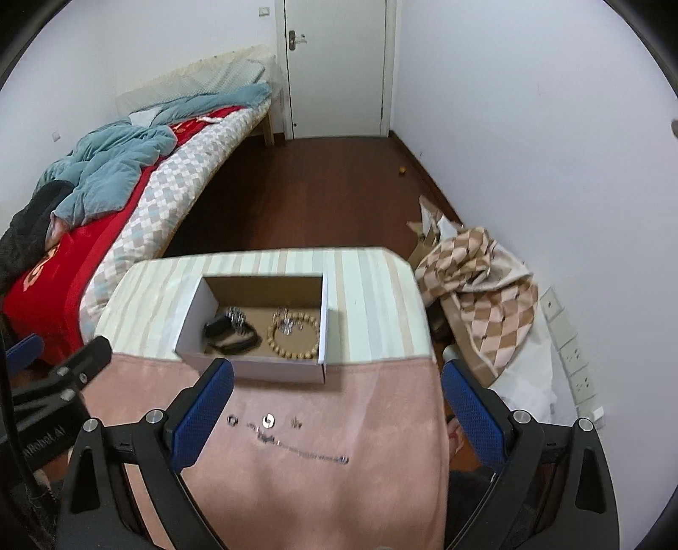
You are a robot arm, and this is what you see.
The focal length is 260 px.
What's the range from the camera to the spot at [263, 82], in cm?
It's roughly 148.3 cm from the lens.
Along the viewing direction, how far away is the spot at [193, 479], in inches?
8.5 in or so.
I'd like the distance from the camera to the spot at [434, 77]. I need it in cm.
The depth is 102.6 cm.
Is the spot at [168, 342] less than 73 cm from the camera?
Yes.
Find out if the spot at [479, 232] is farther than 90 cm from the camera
No.
